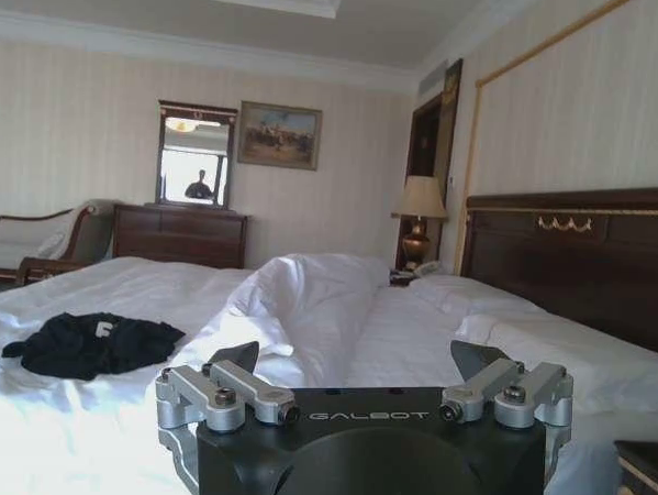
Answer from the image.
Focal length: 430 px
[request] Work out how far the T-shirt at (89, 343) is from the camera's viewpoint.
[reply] 1.05 m
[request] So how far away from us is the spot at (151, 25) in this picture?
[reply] 3.91 m
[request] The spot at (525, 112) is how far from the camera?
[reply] 2.37 m
